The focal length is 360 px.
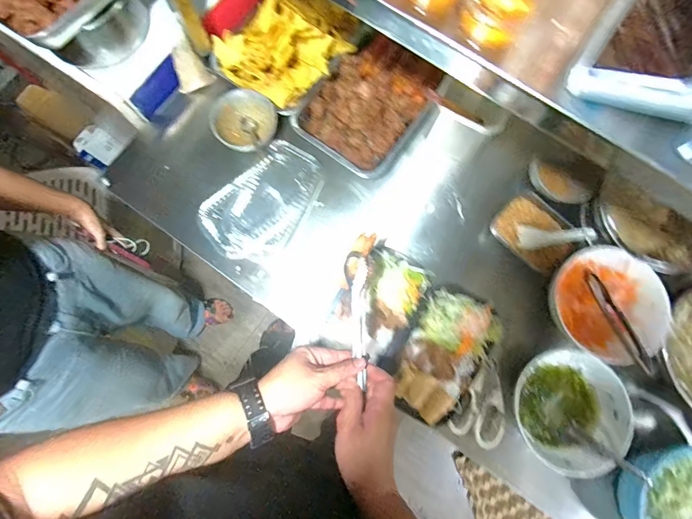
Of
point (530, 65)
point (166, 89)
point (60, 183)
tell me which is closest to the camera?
point (530, 65)

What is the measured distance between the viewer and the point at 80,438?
33.3 cm

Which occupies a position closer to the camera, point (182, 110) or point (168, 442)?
point (168, 442)

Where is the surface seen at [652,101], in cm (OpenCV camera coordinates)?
(24.0, -12.4, 28.8)

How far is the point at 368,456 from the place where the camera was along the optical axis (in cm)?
41.0

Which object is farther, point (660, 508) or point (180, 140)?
point (180, 140)

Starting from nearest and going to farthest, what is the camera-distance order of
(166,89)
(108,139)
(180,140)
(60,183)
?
1. (166,89)
2. (180,140)
3. (60,183)
4. (108,139)

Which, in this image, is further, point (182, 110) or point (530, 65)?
point (182, 110)

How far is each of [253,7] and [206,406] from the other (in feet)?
2.33

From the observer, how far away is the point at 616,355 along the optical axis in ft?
1.95

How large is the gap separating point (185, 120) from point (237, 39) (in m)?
0.20

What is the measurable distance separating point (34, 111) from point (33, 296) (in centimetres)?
123.4

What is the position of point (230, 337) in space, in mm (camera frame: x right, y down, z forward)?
(-451, 302, 1406)

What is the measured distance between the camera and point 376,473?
1.329 feet

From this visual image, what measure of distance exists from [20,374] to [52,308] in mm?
102

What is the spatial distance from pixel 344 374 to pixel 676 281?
0.57m

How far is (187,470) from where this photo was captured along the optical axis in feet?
1.20

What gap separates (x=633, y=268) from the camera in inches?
24.12

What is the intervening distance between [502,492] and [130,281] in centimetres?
138.2

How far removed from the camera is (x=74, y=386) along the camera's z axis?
656 mm

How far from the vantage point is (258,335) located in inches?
56.01

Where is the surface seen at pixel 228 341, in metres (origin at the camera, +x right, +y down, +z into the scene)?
(-0.458, 0.315, 1.402)

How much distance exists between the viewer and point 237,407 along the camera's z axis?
39.2 centimetres
